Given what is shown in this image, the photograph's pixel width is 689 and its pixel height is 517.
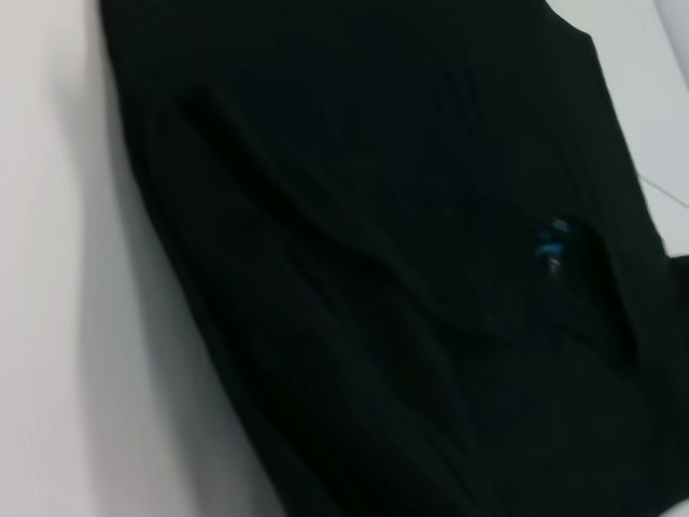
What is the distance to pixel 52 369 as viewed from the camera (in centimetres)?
17.6

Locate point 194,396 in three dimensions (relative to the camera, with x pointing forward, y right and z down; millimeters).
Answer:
(200, -43, 41)

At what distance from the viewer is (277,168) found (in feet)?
0.835

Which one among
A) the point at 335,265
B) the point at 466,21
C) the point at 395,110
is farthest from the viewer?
the point at 466,21

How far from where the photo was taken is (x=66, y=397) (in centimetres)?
17.6

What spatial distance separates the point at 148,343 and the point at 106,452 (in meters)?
0.034

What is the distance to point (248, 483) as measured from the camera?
200 millimetres

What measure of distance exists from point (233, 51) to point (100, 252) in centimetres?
11.3

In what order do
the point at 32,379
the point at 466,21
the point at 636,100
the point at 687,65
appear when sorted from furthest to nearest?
1. the point at 687,65
2. the point at 636,100
3. the point at 466,21
4. the point at 32,379

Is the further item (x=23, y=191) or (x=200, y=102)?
(x=200, y=102)

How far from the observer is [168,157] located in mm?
222

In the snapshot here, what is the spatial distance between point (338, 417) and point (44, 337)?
9.7cm

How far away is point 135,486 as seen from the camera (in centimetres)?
18.0

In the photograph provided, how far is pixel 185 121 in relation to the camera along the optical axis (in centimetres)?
23.4

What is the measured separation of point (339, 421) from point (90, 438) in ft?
0.266

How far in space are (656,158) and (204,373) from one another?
0.599 m

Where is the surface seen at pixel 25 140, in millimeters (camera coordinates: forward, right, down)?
(190, -90, -35)

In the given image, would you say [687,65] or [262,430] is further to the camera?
[687,65]

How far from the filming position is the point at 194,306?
8.33 inches

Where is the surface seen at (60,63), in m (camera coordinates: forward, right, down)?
(0.207, -0.086, -0.062)

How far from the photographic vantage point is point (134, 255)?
0.205 meters

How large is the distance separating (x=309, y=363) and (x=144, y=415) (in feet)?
0.189

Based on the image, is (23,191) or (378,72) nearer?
(23,191)
